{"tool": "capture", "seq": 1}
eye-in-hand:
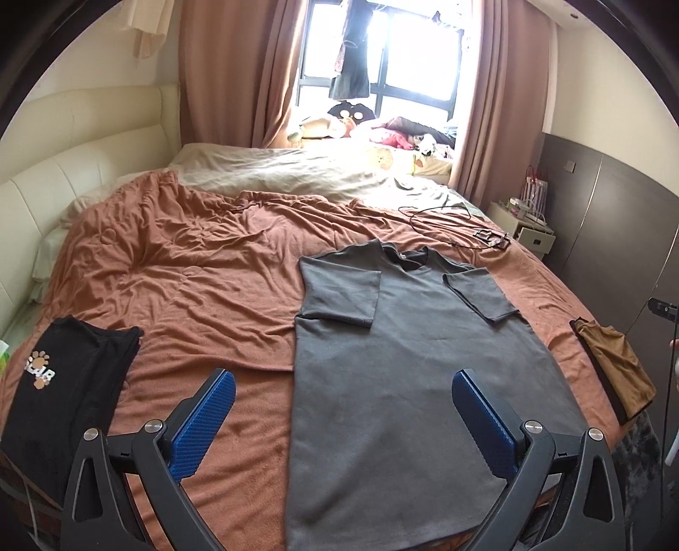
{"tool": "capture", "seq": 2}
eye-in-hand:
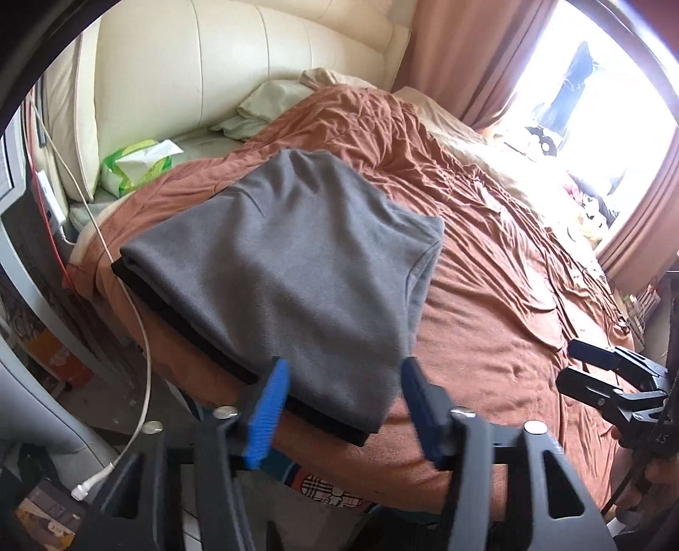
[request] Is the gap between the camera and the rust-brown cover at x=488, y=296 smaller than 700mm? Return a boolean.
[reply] True
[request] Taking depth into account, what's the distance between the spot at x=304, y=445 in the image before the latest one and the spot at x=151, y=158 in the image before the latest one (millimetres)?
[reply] 1510
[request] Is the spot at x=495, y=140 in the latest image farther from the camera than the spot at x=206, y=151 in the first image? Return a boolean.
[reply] True
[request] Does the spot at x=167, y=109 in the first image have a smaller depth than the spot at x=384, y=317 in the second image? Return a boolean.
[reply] False
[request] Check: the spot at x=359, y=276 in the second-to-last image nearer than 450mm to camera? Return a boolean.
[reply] False
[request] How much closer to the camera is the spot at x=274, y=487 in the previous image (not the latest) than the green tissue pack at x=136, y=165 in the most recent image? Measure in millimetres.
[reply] 49
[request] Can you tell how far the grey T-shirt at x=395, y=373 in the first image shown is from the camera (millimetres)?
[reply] 389
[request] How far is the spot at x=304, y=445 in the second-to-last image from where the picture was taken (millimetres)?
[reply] 278
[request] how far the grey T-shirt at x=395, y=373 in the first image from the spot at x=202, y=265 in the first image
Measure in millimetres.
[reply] 525
